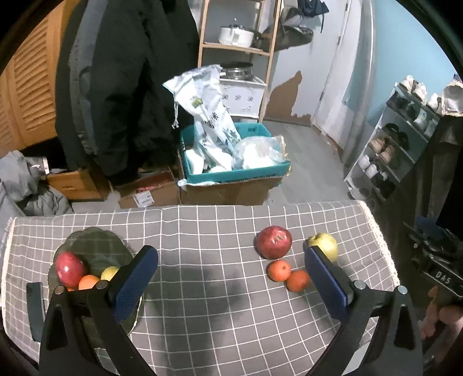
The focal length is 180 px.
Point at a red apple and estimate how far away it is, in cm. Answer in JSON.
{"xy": [274, 240], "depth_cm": 32.1}
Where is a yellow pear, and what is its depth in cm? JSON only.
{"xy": [327, 243], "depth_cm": 32.9}
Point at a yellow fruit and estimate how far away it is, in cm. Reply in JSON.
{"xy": [108, 273], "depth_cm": 22.7}
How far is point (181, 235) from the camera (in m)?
0.339
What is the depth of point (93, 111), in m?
0.348
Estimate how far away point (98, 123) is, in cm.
37.2
